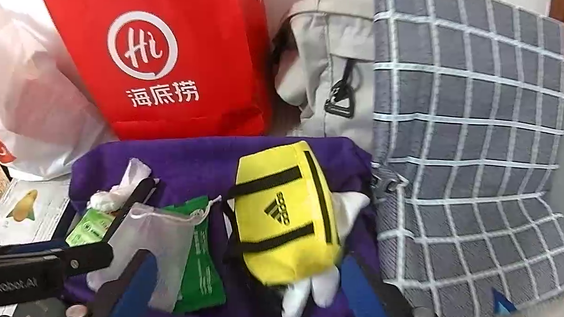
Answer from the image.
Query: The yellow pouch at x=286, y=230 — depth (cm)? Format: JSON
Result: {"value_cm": 21.2}
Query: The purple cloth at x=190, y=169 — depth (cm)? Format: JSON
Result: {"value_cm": 34.7}
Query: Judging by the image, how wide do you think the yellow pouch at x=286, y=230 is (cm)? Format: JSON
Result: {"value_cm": 7.6}
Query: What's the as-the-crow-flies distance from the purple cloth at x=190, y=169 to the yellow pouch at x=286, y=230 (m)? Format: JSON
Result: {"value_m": 0.175}
